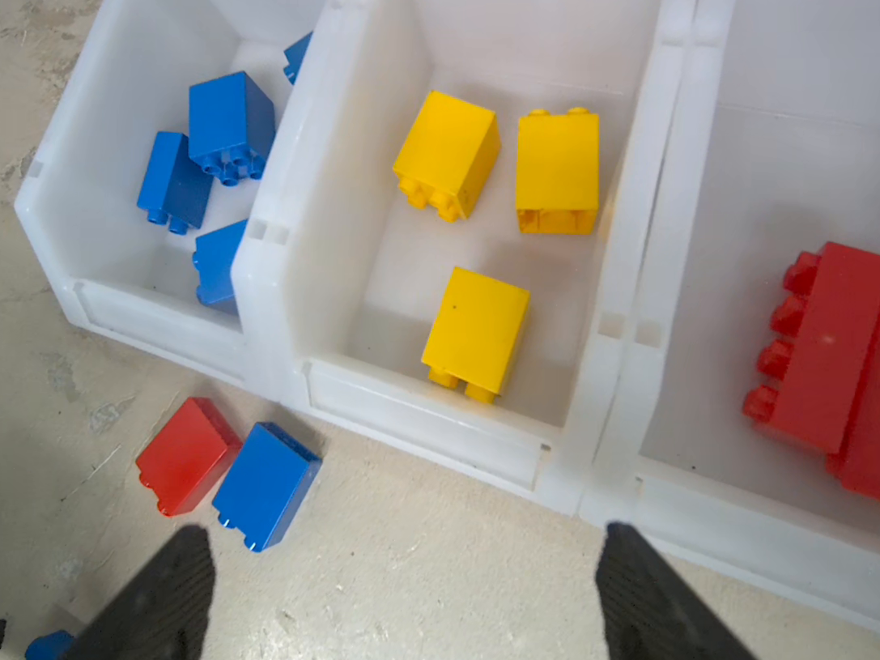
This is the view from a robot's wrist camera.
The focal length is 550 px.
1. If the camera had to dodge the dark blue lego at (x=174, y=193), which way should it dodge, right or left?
right
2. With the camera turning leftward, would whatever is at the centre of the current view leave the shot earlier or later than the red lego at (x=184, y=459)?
earlier
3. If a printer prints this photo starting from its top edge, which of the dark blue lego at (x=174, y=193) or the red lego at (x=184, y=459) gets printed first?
the dark blue lego
